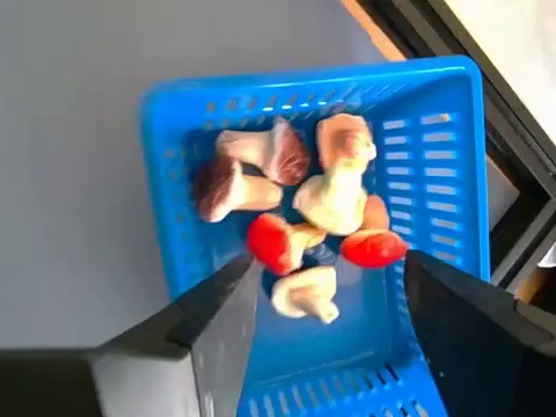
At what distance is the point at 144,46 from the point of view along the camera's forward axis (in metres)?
0.16

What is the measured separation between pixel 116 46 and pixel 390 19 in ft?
0.40

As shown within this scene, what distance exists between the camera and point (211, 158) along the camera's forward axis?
16.1 cm

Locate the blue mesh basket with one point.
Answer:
[313,220]

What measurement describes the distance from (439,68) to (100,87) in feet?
0.44

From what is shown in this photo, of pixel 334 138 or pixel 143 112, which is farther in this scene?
pixel 334 138

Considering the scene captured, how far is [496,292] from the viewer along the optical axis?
76mm

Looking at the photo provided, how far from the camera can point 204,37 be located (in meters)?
0.17

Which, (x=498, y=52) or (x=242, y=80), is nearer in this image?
(x=242, y=80)

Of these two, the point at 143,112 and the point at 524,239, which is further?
the point at 524,239

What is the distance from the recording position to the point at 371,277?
192mm

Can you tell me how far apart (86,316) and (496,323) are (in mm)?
165

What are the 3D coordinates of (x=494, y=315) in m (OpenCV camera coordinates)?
(0.038, 0.019, 0.066)

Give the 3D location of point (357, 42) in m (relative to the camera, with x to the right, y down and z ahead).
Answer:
(0.039, -0.081, 0.182)

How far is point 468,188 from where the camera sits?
0.477ft

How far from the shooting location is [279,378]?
186 mm

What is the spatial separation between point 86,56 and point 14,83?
0.03 metres

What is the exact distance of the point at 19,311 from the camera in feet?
0.54
